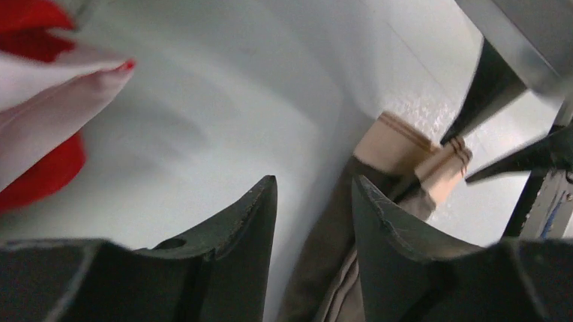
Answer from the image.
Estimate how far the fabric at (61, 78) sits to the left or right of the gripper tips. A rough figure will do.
0.07 metres left.
